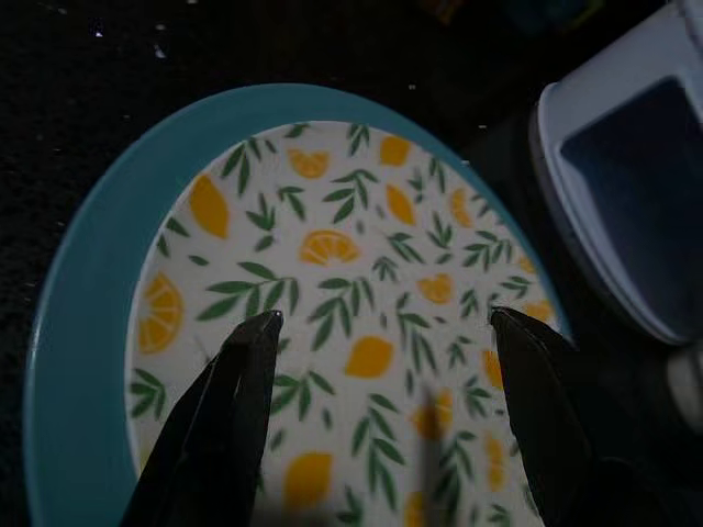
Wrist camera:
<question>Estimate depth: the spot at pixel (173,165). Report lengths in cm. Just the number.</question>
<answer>12.8</answer>
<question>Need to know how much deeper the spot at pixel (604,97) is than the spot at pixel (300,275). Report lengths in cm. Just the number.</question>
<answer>13.4</answer>
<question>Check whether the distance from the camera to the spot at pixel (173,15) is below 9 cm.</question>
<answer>no</answer>
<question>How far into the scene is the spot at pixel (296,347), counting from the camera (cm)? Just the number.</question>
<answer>13.9</answer>
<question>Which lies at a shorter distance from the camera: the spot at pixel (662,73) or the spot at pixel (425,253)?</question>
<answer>spot at pixel (425,253)</answer>
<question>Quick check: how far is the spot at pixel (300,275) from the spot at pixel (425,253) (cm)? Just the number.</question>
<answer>6.5</answer>
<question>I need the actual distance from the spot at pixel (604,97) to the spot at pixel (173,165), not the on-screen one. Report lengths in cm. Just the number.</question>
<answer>27.5</answer>
